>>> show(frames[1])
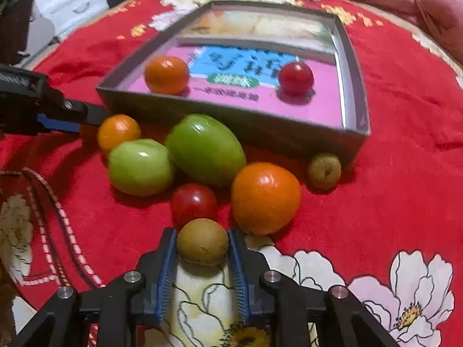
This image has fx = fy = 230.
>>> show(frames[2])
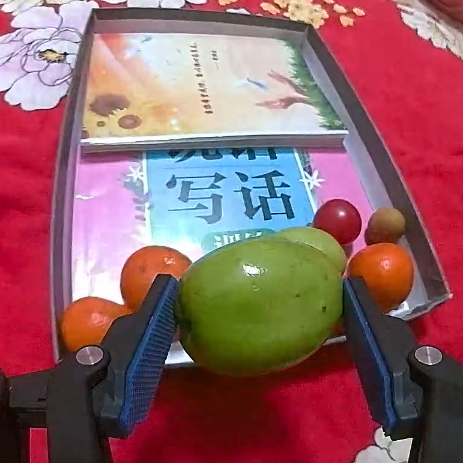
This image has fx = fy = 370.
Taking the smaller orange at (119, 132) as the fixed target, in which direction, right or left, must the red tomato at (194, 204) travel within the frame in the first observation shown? left
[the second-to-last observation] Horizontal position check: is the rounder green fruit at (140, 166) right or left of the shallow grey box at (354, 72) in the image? left
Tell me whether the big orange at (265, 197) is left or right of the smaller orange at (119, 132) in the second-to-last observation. right
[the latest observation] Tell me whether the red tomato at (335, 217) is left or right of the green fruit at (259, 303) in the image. right
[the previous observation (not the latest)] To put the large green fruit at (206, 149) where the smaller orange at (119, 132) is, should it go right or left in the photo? left
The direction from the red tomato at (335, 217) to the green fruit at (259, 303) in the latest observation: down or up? down
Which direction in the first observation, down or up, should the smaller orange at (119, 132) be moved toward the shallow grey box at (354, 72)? up
